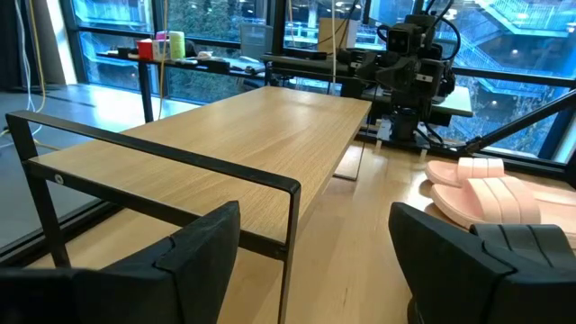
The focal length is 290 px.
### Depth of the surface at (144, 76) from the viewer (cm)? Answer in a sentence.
In camera coordinates, the surface at (144, 76) has a depth of 255.7 cm.

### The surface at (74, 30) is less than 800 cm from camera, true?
Yes

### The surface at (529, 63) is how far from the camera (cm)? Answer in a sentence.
From the lens, the surface at (529, 63) is about 266.6 cm away.

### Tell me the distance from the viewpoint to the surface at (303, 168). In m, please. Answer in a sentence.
In camera coordinates, the surface at (303, 168) has a depth of 0.244 m.

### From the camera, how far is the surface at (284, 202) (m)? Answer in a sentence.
The surface at (284, 202) has a depth from the camera of 0.181 m.

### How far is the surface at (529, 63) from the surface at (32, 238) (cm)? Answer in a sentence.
A straight line from the surface at (529, 63) to the surface at (32, 238) would be 357.0 cm long.

